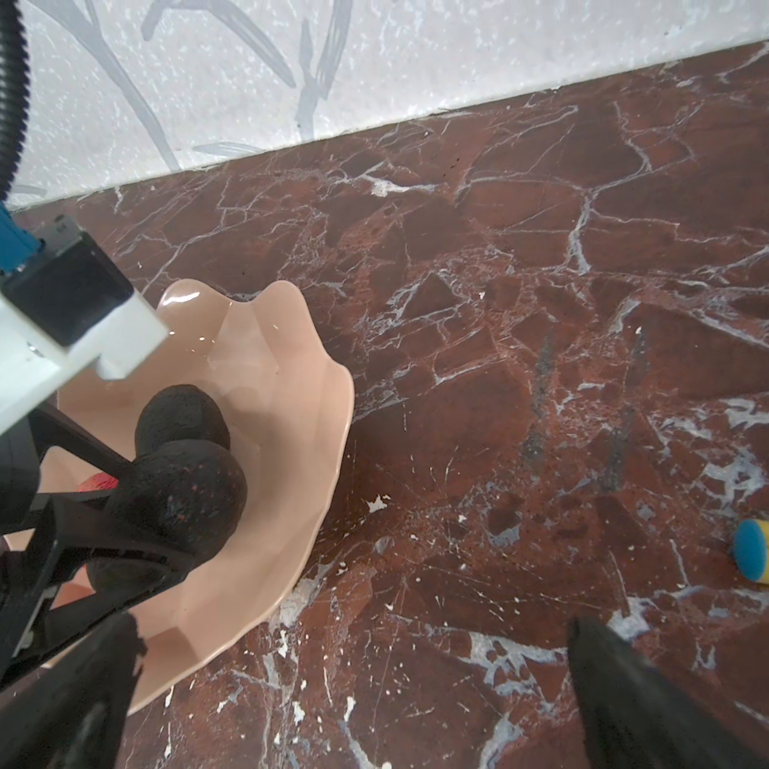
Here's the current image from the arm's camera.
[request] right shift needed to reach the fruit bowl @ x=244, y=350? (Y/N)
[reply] N
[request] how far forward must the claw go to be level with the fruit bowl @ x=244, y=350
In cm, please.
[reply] Approximately 24.3 centimeters.
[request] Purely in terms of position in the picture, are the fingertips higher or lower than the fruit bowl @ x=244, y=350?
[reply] Lower.
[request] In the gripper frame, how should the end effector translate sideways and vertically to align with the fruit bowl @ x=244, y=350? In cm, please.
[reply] 7.4 centimeters to the left, 3.8 centimeters down.
